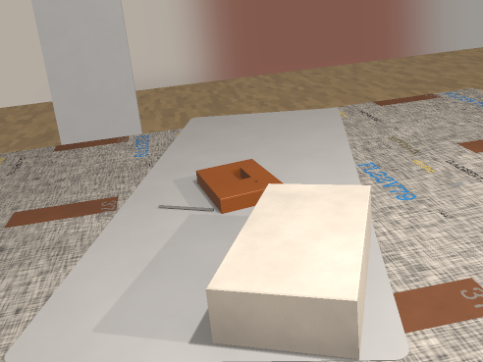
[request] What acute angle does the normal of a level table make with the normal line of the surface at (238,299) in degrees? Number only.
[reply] 90
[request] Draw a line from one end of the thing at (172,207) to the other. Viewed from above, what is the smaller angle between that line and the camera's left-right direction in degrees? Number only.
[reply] 20
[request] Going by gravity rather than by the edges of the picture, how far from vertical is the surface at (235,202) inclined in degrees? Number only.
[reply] 0
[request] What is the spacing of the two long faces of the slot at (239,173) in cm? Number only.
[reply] 1.6
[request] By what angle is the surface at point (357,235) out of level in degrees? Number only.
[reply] 1
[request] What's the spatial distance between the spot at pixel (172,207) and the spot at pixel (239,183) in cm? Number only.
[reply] 8.0
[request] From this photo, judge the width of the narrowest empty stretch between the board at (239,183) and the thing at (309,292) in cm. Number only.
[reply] 5.0
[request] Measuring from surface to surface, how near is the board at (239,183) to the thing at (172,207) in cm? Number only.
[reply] 0.5
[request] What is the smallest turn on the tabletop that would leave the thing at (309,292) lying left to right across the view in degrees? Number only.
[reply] 74
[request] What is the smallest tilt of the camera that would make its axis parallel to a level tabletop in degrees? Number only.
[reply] 22
